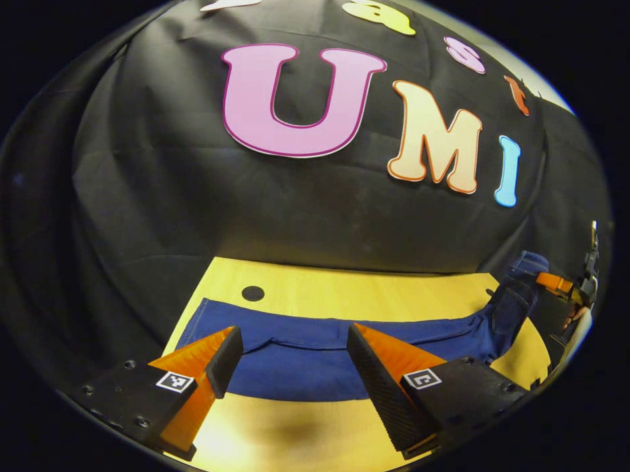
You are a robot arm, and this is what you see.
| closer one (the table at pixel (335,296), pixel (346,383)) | pixel (346,383) |
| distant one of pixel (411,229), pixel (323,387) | pixel (411,229) |
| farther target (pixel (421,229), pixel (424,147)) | pixel (421,229) |
